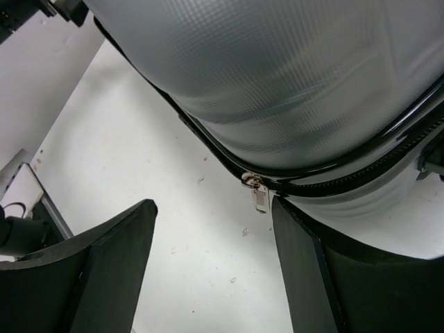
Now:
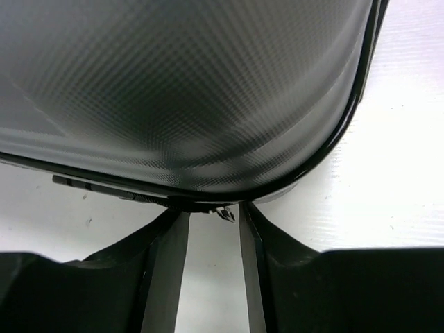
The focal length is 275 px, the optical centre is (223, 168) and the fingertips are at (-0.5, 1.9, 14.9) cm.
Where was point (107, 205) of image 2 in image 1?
[219, 173]
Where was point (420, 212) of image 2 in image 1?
out of view
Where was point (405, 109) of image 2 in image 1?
out of view
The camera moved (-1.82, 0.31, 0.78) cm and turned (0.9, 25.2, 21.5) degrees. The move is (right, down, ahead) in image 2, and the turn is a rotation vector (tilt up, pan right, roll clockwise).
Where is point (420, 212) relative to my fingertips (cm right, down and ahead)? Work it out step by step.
Match in image 1: out of view, so can't triangulate
Depth by eye ≈ 19.6 cm
Right of the camera ≈ 14.3 cm
Down from the camera ≈ 3.2 cm
From the fingertips = (right, down, depth) - fingertips = (14.3, 3.2, 19.6) - (-0.5, 1.9, 14.9) = (14.8, 1.3, 4.7) cm
Between the fingers? no
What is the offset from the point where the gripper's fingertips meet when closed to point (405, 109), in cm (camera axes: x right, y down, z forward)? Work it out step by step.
Match in image 1: out of view, so can't triangulate
Depth by eye ≈ 21.5 cm
Right of the camera ≈ 14.4 cm
Down from the camera ≈ -4.7 cm
From the fingertips = (right, down, depth) - fingertips = (14.4, -4.7, 21.5) - (-0.5, 1.9, 14.9) = (14.9, -6.6, 6.6) cm
Between the fingers? no
